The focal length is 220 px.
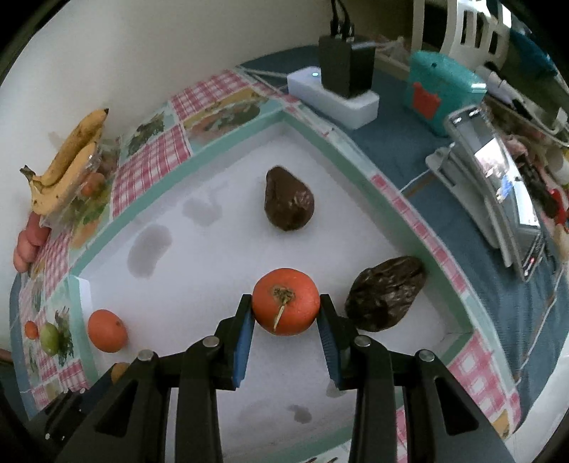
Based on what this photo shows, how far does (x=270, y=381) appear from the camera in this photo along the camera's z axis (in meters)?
0.125

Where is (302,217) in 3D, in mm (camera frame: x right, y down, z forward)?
(12, -17, 139)

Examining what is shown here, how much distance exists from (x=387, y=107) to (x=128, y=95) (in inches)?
17.06

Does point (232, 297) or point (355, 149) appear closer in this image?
point (232, 297)

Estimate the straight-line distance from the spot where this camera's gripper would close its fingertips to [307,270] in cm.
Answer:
3.0

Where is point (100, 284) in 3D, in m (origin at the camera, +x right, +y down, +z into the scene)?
(-0.202, 0.044, 0.174)

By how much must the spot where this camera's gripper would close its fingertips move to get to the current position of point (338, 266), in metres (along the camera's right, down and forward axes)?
(0.036, -0.022, 0.016)

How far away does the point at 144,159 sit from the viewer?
9.35 inches

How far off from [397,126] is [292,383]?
26.1 cm

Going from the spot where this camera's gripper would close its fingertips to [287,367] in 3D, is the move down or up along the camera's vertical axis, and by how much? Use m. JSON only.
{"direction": "down", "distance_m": 0.043}

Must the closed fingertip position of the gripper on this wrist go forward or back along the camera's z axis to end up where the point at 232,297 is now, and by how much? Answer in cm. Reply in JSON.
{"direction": "forward", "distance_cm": 2.0}

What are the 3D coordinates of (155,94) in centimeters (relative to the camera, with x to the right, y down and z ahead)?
(-24.2, -28.5, 28.8)

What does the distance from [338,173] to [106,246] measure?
23.5 cm

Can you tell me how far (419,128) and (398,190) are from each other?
107 mm

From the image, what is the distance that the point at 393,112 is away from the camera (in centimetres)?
20.2

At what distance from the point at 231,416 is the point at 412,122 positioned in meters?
0.333

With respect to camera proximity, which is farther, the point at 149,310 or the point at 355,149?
the point at 355,149

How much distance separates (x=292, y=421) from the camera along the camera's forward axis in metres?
0.112

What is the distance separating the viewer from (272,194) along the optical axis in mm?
142

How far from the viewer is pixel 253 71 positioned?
0.916ft

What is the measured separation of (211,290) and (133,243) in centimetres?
10.8

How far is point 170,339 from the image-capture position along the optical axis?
14.4 centimetres

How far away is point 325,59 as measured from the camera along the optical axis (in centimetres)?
15.2

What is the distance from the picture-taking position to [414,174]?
166 millimetres

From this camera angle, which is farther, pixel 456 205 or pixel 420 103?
pixel 420 103
